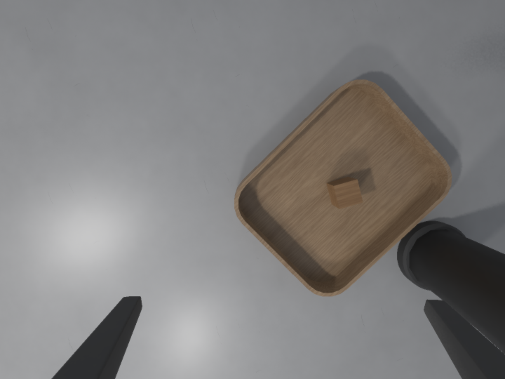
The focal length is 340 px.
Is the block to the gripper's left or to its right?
right
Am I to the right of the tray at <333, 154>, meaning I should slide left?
nope
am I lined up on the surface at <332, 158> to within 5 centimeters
nope
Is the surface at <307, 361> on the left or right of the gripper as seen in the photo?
right
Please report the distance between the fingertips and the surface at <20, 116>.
roughly 45 centimeters
